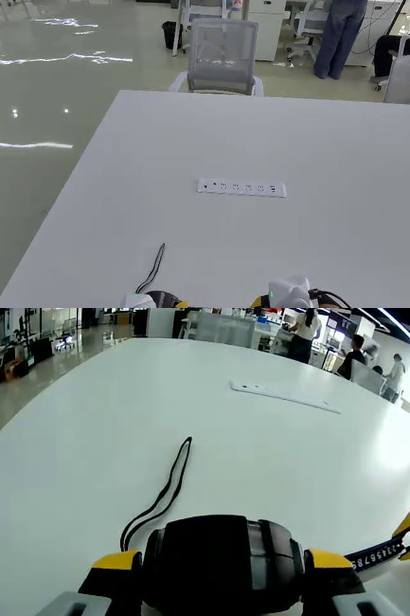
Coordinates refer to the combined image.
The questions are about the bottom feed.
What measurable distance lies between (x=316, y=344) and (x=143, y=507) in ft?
12.474

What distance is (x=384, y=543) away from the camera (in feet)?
0.443

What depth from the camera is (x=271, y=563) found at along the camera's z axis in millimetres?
73

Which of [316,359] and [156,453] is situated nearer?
[156,453]

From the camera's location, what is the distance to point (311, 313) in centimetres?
196.0

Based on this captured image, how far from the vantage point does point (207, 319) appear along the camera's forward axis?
1.284 metres

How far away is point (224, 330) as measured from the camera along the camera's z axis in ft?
4.291

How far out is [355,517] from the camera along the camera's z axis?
184 millimetres

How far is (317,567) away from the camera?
0.075m

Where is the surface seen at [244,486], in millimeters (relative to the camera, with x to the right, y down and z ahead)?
(41, 26, 205)

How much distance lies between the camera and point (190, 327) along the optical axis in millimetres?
2373

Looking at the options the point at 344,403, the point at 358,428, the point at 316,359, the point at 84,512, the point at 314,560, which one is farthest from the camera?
the point at 316,359

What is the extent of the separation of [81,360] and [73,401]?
348.8cm

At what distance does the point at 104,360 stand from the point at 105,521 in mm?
533

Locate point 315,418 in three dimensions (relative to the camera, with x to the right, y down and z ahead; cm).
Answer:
(22.5, -9.0, 35.9)

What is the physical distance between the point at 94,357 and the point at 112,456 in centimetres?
51.9

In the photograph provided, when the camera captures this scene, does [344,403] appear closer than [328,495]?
No
